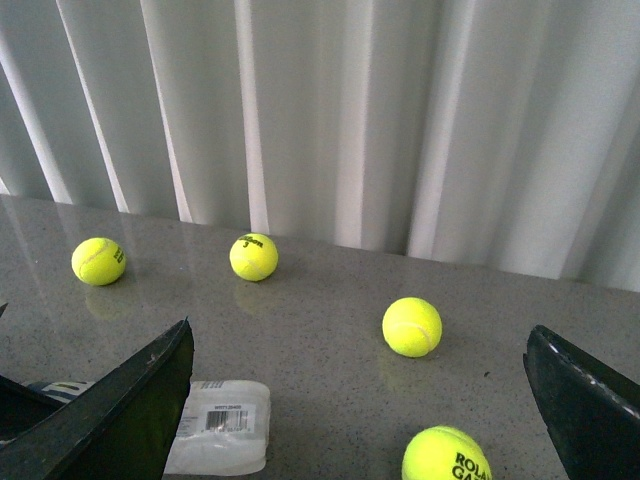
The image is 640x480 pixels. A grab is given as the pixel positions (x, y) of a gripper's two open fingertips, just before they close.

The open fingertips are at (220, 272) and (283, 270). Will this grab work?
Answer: No

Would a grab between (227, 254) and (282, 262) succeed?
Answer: Yes

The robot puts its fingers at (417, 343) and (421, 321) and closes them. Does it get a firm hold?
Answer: No

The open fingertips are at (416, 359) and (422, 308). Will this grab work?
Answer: Yes

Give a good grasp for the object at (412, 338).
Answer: [[372, 324], [451, 337]]

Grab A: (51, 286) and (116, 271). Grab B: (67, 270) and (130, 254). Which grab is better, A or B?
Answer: B

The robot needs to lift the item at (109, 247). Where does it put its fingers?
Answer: [[69, 269], [129, 256]]

